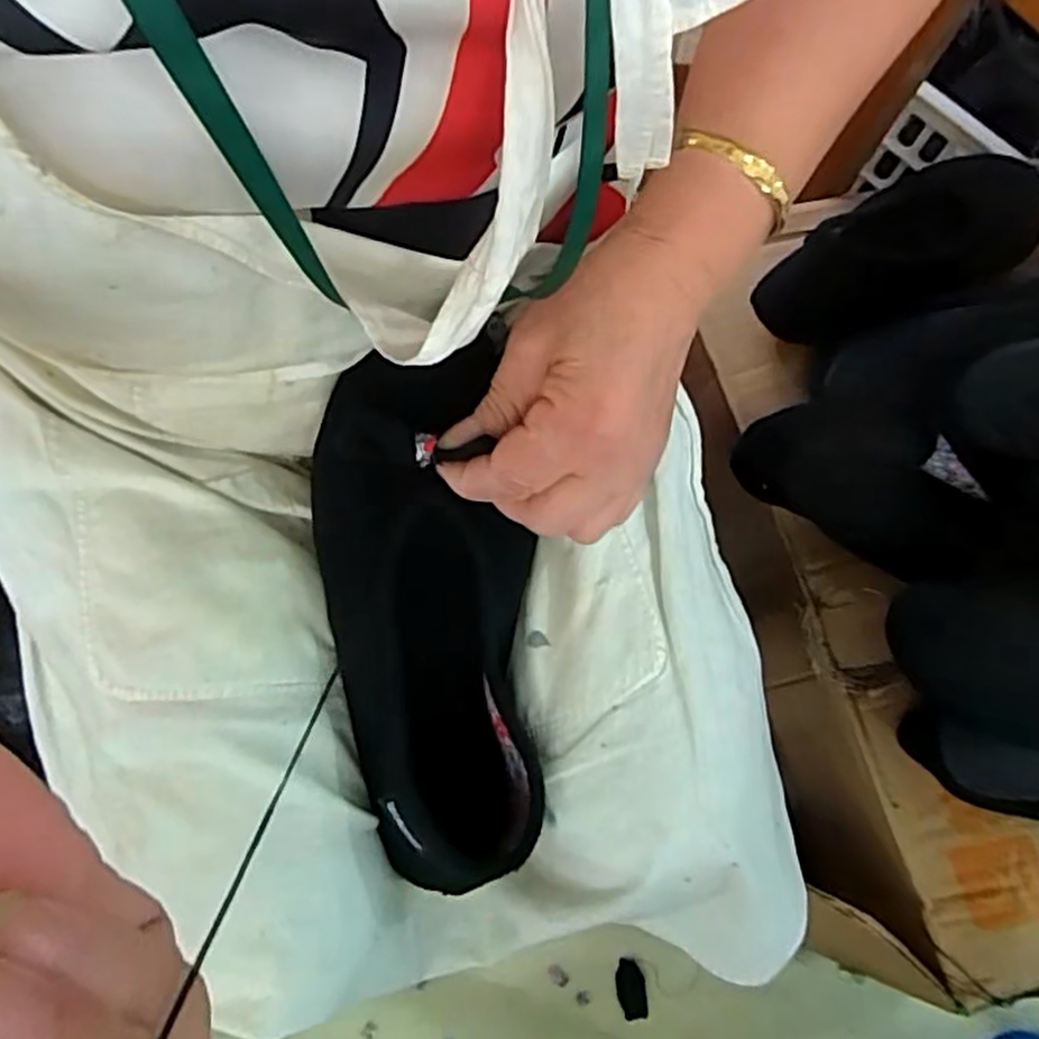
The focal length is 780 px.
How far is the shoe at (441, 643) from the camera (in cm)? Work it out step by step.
Edge pixels: (376, 354), (459, 893)
True size across the view ≈ 24.0 cm
Apparent size = √((459 − 376)² + (893 − 354)²) = 545 px
Depth = focal length × true size ÷ apparent size = 780 × 24.0 ÷ 545 = 34.3 cm
